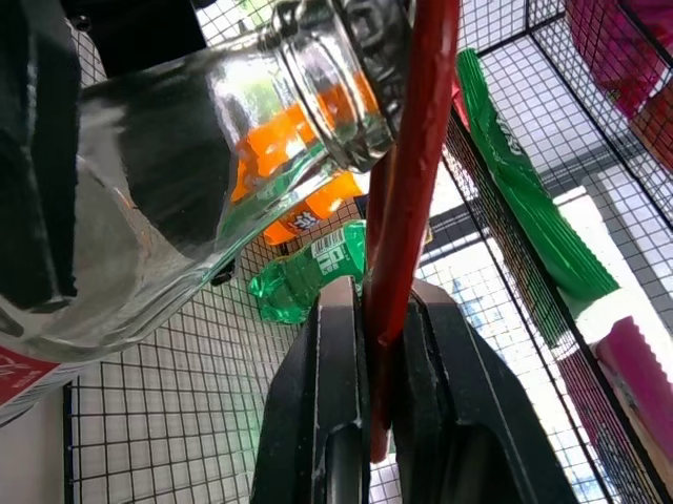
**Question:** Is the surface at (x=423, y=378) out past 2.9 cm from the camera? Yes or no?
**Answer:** yes

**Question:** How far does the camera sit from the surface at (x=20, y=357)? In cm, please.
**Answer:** 7.5

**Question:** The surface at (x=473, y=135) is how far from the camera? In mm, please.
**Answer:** 219

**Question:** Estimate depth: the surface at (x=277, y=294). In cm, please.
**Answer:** 33.6

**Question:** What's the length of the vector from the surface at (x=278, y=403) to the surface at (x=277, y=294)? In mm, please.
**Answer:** 275

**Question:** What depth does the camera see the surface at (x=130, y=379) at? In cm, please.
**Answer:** 20.0

